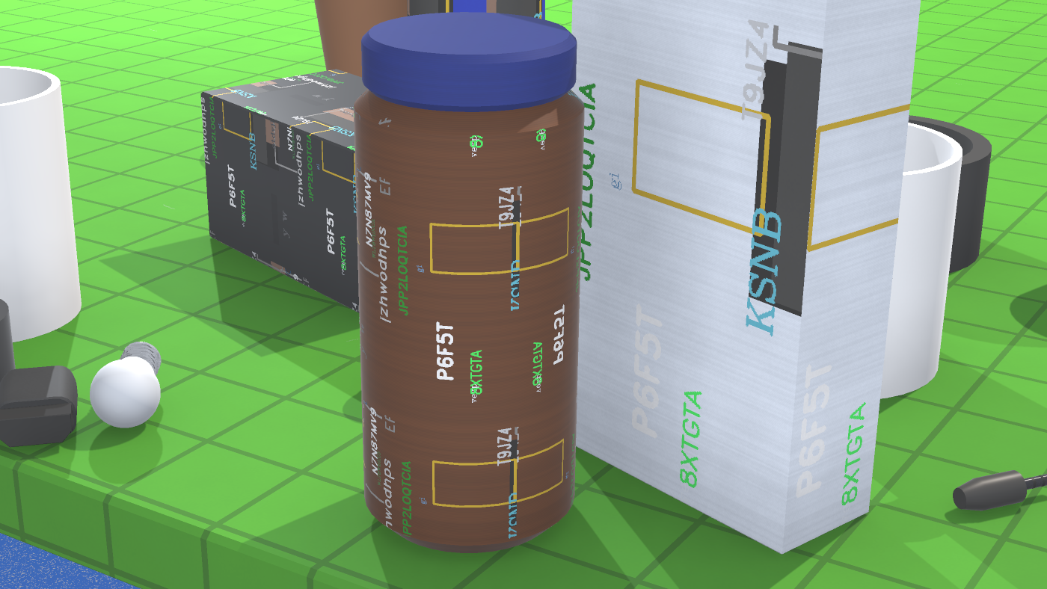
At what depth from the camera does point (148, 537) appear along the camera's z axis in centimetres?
48.6

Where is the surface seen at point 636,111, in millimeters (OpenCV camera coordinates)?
(33, -53, 467)

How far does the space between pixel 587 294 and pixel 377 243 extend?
0.09 m

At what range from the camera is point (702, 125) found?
17.62 inches

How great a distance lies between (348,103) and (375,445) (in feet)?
0.82

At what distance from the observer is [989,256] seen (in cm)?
70.4

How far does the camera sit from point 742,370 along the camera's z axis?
0.46 m

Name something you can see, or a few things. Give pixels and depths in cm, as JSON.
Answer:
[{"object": "plug", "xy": [995, 490], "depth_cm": 48.5}, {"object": "bulb", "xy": [128, 387], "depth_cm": 52.3}]

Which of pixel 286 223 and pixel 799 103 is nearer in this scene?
pixel 799 103

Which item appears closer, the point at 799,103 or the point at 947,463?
the point at 799,103

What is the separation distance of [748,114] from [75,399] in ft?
0.81

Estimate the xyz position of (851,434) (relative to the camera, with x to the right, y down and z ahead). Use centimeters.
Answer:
(9.6, 4.1, 46.8)

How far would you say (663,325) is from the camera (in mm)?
479

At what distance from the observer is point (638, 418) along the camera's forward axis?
498 mm

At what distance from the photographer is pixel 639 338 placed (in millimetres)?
489

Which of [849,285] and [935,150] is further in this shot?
[935,150]

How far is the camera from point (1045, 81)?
1008mm
